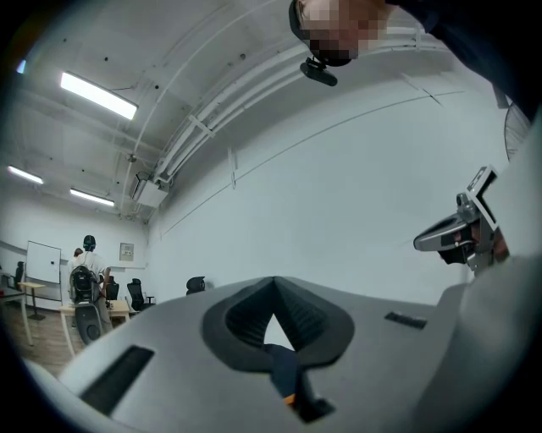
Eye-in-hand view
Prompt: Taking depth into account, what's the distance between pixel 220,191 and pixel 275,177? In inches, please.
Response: About 30.0in, straight-line.

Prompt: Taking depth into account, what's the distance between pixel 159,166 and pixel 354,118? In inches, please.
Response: About 106.0in, straight-line.

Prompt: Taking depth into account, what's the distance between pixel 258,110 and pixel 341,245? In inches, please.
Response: About 78.6in, straight-line.

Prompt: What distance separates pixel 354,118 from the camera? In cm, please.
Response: I'd estimate 84.1cm.

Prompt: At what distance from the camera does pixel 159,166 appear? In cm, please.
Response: The depth is 163.6cm.

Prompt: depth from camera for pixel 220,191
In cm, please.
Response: Somewhere near 150.1cm.

